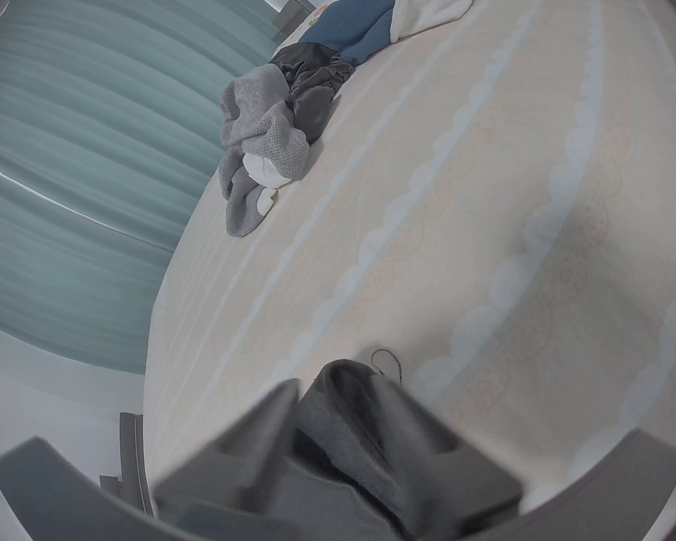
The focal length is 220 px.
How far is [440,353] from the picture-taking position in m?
0.091

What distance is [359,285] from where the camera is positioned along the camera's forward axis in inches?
5.24

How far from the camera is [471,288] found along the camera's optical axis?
0.297ft

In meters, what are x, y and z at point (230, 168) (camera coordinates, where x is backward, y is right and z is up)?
(-0.310, -0.175, 0.166)

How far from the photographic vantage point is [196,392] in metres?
0.253

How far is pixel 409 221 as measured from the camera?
12.4cm

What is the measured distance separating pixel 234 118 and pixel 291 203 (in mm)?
186

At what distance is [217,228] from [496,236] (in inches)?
19.00

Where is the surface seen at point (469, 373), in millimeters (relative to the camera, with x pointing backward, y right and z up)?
(-80, 56, -44)

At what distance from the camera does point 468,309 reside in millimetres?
89

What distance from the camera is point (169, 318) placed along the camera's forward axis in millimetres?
544

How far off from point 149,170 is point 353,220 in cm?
151.0

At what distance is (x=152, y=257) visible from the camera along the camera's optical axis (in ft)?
4.078

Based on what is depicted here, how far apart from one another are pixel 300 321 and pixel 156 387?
71.1 cm

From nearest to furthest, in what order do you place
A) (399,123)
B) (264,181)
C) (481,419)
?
(481,419)
(399,123)
(264,181)

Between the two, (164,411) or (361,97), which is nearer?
(361,97)

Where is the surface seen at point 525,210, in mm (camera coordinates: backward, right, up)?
(-81, 89, 28)

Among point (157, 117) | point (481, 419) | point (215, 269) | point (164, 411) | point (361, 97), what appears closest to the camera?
point (481, 419)

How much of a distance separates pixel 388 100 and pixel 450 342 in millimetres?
217

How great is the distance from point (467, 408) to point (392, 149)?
16.9 cm

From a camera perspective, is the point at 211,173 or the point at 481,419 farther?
the point at 211,173

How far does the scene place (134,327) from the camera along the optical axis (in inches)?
55.45

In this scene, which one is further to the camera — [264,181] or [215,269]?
[215,269]
